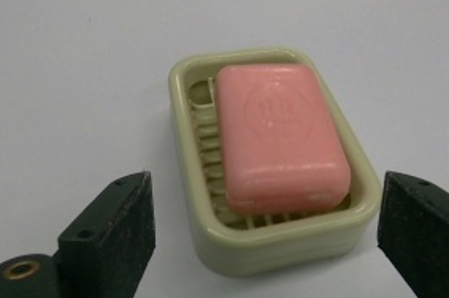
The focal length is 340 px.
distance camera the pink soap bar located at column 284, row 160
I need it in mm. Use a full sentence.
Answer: The range from the camera to the pink soap bar located at column 284, row 160 is 144 mm.
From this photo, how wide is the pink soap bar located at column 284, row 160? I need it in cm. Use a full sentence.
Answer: The width of the pink soap bar located at column 284, row 160 is 5.2 cm.
